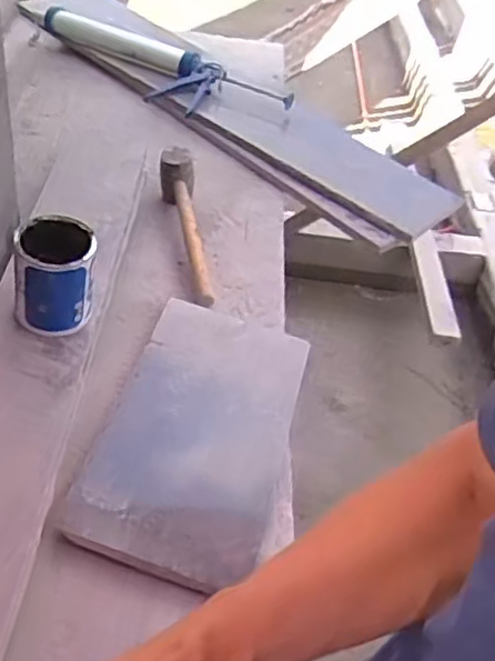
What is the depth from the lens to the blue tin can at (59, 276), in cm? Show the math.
Edges: (54, 215), (54, 336)
Actual span parallel to the image plane ≈ 15.4 cm
Apparent span = 336 - 215 = 121 px
Focal length ≈ 690 px
Distance from the camera = focal length × actual span / apparent span = 690 × 15.4 / 121 = 87.8 cm
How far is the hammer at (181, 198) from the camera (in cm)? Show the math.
Edges: (172, 148), (196, 301)
Actual span parallel to the image plane ≈ 25.9 cm
Apparent span = √((196 - 172)² + (301 - 148)²) = 155 px
Distance from the camera = focal length × actual span / apparent span = 690 × 25.9 / 155 = 115.3 cm
